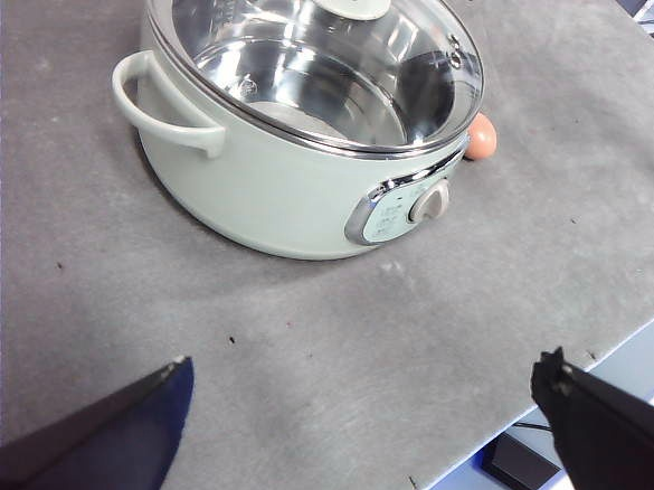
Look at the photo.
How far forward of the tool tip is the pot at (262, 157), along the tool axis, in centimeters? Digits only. 19.2
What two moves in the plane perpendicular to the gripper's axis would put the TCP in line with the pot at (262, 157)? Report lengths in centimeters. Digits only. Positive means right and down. [-6.2, -2.8]
